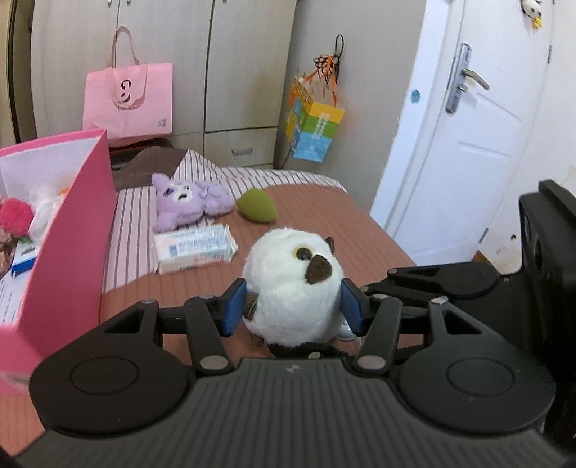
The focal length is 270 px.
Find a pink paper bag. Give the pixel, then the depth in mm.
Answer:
(128, 101), 675 mm

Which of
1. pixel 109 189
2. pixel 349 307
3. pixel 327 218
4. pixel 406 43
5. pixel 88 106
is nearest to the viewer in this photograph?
pixel 349 307

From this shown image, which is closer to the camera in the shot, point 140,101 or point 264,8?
point 140,101

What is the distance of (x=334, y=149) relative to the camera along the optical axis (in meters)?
0.838

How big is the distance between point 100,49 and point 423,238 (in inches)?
53.54

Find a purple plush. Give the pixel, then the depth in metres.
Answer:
(191, 203), 0.298 metres

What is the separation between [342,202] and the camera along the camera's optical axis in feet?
1.383

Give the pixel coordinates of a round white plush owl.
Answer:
(288,288)

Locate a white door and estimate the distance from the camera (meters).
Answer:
(468, 144), 0.730 meters

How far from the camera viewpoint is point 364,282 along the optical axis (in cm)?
28.3

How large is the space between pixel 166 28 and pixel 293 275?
97.6 cm

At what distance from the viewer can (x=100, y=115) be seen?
64.0 cm

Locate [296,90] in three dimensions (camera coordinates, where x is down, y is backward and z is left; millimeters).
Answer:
(-445, -833, -21)

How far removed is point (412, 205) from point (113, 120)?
98.9cm

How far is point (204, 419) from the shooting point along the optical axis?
0.039 meters

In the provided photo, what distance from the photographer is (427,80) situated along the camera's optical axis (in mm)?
539

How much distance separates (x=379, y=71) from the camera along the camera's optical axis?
0.608 metres

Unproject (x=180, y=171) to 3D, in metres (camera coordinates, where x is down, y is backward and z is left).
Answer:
(-0.096, -0.475, 0.209)

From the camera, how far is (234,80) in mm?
931

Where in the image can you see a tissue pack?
(196,248)

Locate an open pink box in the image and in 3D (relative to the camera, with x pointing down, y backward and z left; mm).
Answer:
(65, 230), at (6, -141, 160)

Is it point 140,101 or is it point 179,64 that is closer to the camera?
point 140,101

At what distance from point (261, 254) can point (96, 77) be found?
0.905 metres
